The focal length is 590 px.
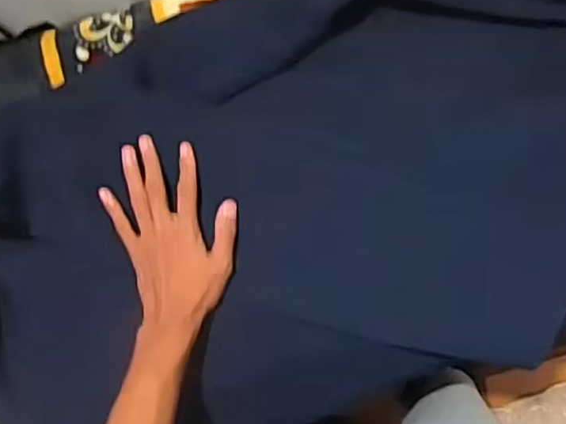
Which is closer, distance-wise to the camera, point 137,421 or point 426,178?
point 137,421

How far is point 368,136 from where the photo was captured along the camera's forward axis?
2.063ft

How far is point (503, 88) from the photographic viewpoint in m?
0.625

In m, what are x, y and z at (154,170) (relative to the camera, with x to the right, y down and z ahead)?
(-0.121, -0.039, 0.593)

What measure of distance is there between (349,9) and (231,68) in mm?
130

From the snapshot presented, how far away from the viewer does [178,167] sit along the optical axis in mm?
596

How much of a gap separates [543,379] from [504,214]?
1.530 feet

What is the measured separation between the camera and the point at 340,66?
613 millimetres

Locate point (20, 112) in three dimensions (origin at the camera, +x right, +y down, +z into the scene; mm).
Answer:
(-234, -88, 568)

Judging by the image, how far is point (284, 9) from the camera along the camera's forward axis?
60.9 cm

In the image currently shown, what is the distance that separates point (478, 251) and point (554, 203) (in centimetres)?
9.8

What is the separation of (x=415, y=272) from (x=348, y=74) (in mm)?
219

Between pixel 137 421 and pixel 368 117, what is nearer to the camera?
pixel 137 421

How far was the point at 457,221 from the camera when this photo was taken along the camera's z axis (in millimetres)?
633

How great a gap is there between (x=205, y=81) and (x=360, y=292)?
10.70 inches

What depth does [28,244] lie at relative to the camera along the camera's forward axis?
1.993 feet

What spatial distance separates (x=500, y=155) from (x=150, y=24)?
39.1 cm

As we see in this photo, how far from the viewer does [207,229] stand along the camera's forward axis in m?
0.591

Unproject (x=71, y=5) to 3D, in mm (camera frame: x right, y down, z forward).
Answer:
(-218, -214, 664)

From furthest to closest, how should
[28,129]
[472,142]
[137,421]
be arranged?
[472,142] > [28,129] > [137,421]

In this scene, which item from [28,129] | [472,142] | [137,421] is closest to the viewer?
[137,421]

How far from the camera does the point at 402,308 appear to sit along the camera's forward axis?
24.93 inches
